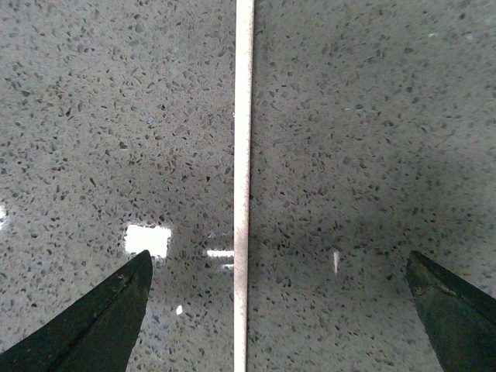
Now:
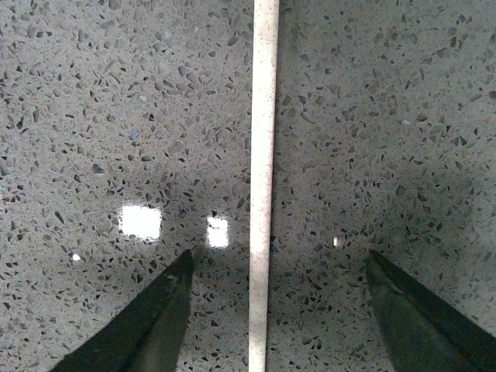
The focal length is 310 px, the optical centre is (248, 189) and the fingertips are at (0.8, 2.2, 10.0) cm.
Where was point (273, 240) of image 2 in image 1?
[252, 198]
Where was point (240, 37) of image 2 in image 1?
[227, 51]
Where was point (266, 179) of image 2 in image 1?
[245, 150]
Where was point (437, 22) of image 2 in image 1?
[366, 39]
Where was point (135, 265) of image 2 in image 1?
[148, 219]
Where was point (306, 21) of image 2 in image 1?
[273, 39]
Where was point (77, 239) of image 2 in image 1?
[105, 198]
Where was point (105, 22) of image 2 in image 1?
[132, 41]
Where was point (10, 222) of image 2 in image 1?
[56, 186]
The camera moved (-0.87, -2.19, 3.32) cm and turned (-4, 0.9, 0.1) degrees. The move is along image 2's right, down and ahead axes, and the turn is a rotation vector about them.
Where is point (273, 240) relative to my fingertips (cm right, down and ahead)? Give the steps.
In image 1: (252, 198)
Lens distortion: small
With the camera's turn undone = (252, 198) rotated by (4, -0.9, -0.1) degrees = (247, 176)
Parallax in y = 176 − 240 = -64 px
Pixels from centre = 176 − 189 = -13 px
Depth = (focal length × move down − pixels from centre × move ahead) / parallax = (310 × (-2.19) − (-13) × 3.32) / (-64) = (-678.9 − (-43.16)) / (-64) = -635.74 / (-64) = 9.9 cm
Right of the camera = (x − centre x) × depth / focal length = (273 − 248) × 9.9 / 310 = 0.8 cm
Down from the camera = (y − centre y) × depth / focal length = (240 − 189) × 9.9 / 310 = 1.6 cm
Offset = (right, down, depth) − fingertips = (0.8, 1.6, 9.9) − (0.8, 2.2, 10.0) = (0.0, -0.6, -0.1) cm
Would the fingertips close on that exact spot? yes
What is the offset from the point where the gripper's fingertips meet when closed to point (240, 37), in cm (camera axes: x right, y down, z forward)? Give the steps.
In image 1: (227, 51)
Lens distortion: small
With the camera's turn undone = (227, 51) rotated by (4, -0.9, -0.1) degrees = (221, 24)
Parallax in x = 221 − 240 = -19 px
Pixels from centre = 221 − 248 = -27 px
Depth = (focal length × move right − pixels from centre × move ahead) / parallax = (310 × (-0.87) − (-27) × 3.32) / (-19) = (-269.7 − (-89.64)) / (-19) = -180.06 / (-19) = 9.5 cm
Right of the camera = (x − centre x) × depth / focal length = (240 − 248) × 9.5 / 310 = -0.2 cm
Down from the camera = (y − centre y) × depth / focal length = (37 − 189) × 9.5 / 310 = -4.7 cm
Offset = (right, down, depth) − fingertips = (-0.2, -4.7, 9.5) − (0.8, 2.2, 10.0) = (-1.0, -6.9, -0.5) cm
Would the fingertips close on that exact spot? no
